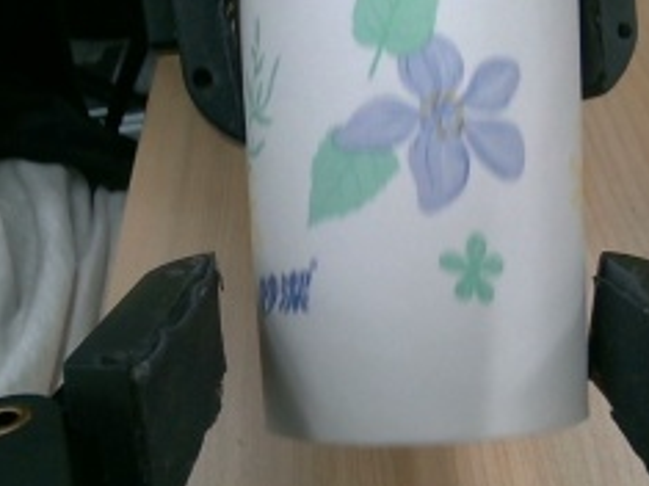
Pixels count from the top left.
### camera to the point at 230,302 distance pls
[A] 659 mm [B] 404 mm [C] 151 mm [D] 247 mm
D

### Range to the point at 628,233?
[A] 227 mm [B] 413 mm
A

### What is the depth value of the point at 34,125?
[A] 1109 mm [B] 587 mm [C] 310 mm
C

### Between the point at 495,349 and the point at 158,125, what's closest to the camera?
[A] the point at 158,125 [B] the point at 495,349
B

